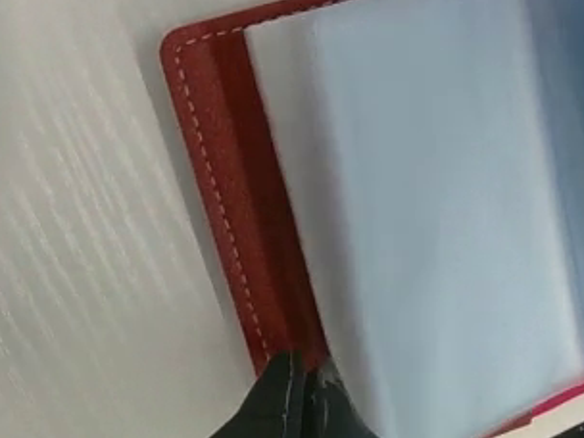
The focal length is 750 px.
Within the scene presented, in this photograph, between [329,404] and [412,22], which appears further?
[412,22]

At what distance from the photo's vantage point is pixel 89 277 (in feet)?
0.49

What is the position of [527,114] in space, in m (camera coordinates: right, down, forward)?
(0.046, -0.020, 0.147)

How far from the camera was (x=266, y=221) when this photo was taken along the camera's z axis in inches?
5.72

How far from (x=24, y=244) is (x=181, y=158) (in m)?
0.04

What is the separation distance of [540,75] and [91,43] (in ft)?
0.28

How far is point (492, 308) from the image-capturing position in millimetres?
148

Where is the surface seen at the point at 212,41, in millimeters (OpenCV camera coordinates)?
(-15, -33, 143)

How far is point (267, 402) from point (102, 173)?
0.06m

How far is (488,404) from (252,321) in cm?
5.1

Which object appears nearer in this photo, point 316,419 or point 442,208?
point 316,419

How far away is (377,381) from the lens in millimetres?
144

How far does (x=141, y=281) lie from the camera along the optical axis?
5.94 inches

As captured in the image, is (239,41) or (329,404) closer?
(329,404)

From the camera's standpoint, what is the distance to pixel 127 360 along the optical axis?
152 mm

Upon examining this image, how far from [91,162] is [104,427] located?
5.4cm

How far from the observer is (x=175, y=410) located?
156 mm

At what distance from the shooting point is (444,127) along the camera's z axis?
0.14m

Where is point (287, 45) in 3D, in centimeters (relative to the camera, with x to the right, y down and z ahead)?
(-0.1, -3.1, 13.7)

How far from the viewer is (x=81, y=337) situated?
149 millimetres

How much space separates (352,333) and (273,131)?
41 millimetres
